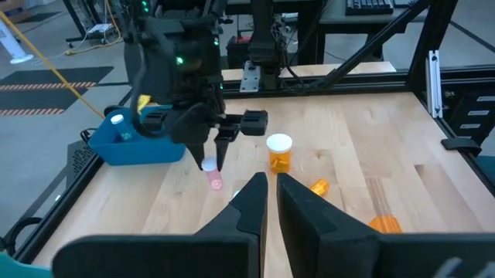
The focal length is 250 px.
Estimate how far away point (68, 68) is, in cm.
319.1
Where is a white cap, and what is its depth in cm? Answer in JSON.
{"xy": [279, 141], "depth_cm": 44.2}
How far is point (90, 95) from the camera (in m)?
2.570
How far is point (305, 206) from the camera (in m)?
0.074
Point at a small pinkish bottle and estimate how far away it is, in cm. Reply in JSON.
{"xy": [209, 164], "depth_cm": 39.6}
